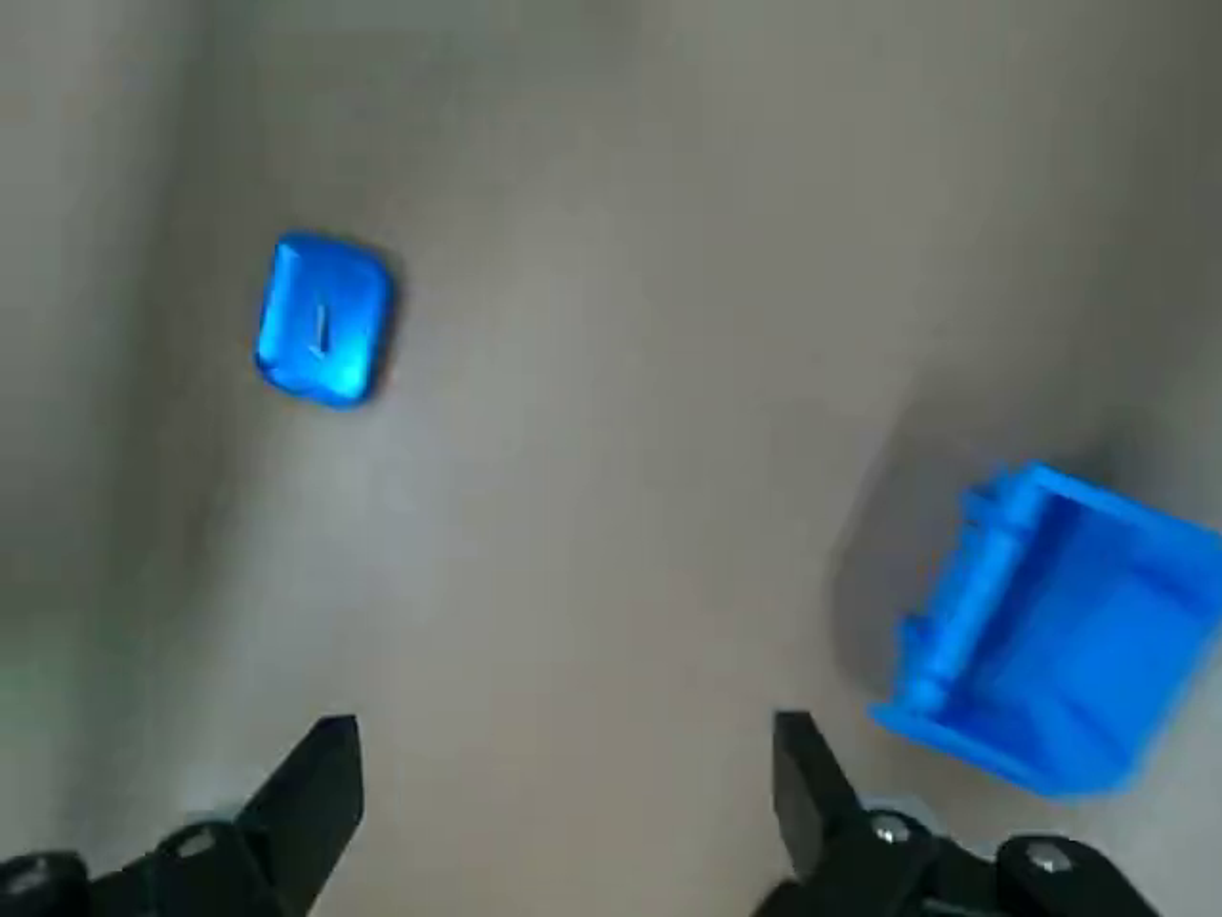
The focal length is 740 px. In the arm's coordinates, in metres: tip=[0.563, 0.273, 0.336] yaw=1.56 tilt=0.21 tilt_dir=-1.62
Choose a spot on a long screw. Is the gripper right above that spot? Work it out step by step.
Long screw: pixel (319, 331)
Spot straight below the gripper: (708, 492)
Error right in the picture ≈ -0.259 m
Error up in the picture ≈ 0.105 m
Picture right, in the arm's axes = (cos(yaw), sin(yaw)) = (cos(1.56), sin(1.56)) = (0.011, 1.000)
Picture up, in the arm's axes = (-sin(yaw), cos(yaw)) = (-1.000, 0.011)
Move = error right * picture right + error up * picture up = -0.259 * (0.011, 1.000) + 0.105 * (-1.000, 0.011) = (-0.108, -0.258) m
Target = tip + move = (0.563, 0.273) + (-0.108, -0.258) = (0.455, 0.015) m
Length of the move = sqrt((-0.108)^2 + (-0.258)^2) = 0.280 m
Lined up (within 0.02 m)? 0.280 >= 0.02, so no
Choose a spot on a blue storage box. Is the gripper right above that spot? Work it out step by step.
Blue storage box: pixel (1051, 633)
Spot straight below the gripper: (708, 492)
Error right in the picture ≈ 0.207 m
Error up in the picture ≈ -0.081 m
Picture right, in the arm's axes = (cos(yaw), sin(yaw)) = (cos(1.56), sin(1.56)) = (0.011, 1.000)
Picture up, in the arm's axes = (-sin(yaw), cos(yaw)) = (-1.000, 0.011)
Move = error right * picture right + error up * picture up = 0.207 * (0.011, 1.000) + (-0.081) * (-1.000, 0.011) = (0.083, 0.206) m
Target = tip + move = (0.563, 0.273) + (0.083, 0.206) = (0.646, 0.479) m
Length of the move = sqrt(0.083^2 + 0.206^2) = 0.222 m
Lined up (within 0.02 m)? 0.222 >= 0.02, so no
